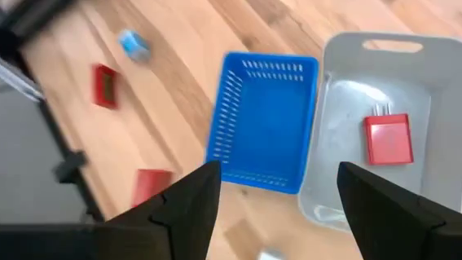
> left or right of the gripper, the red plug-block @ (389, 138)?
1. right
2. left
1. right
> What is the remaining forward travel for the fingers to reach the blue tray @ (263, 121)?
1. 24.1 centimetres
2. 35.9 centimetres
1. 24.1 centimetres
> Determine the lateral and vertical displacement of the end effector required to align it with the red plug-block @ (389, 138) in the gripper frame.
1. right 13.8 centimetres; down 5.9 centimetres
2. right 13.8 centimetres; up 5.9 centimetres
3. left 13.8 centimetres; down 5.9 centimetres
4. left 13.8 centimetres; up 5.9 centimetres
1. right 13.8 centimetres; down 5.9 centimetres
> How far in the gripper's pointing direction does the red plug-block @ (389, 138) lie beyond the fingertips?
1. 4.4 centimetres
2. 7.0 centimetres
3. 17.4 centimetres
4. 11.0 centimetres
3. 17.4 centimetres
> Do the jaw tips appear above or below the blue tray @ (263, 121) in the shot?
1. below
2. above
1. below
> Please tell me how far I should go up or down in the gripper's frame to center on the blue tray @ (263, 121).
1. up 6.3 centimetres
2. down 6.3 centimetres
2. down 6.3 centimetres
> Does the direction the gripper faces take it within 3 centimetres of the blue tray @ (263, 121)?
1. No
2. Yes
1. No
